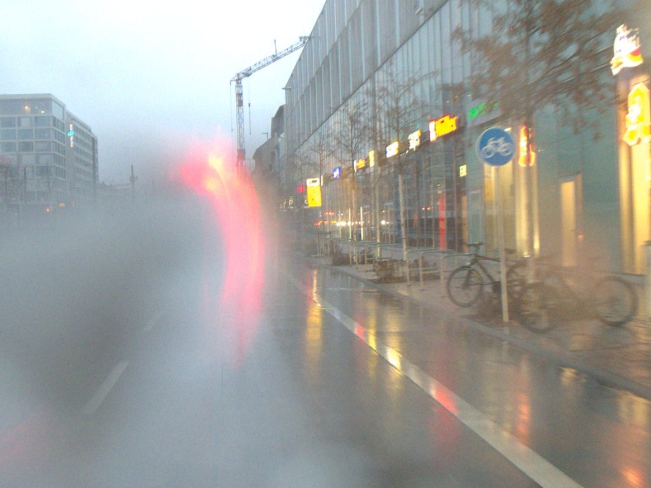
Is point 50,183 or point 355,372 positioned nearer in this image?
point 355,372

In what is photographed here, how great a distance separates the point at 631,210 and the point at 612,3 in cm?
208

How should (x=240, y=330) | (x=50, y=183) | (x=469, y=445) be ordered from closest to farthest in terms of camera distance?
1. (x=469, y=445)
2. (x=240, y=330)
3. (x=50, y=183)

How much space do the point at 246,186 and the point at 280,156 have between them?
2095 mm

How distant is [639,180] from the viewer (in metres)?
9.00

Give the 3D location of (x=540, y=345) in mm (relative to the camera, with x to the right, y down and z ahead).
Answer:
(3261, 1474, 13971)

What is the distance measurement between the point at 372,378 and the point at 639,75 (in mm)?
34135

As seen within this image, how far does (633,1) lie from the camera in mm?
9416

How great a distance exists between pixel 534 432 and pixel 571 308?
6.29 feet

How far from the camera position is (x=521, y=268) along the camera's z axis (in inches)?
554

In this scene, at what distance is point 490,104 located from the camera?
14.1 m

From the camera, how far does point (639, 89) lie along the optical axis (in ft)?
29.4

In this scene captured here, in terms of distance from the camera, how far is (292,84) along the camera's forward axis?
42.0m

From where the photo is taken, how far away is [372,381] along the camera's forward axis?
42.3m

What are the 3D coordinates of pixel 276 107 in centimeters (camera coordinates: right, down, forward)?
(-227, -609, 4214)

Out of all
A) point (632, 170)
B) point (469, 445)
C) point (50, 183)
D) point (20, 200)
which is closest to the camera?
point (632, 170)

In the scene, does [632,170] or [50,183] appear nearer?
[632,170]

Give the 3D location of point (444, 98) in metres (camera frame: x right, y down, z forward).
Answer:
(1.85, -2.15, 14.14)

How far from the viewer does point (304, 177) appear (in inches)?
1673

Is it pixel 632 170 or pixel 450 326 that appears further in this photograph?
pixel 450 326

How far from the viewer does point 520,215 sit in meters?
14.1

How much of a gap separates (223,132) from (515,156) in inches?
1152

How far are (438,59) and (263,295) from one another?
29057 millimetres
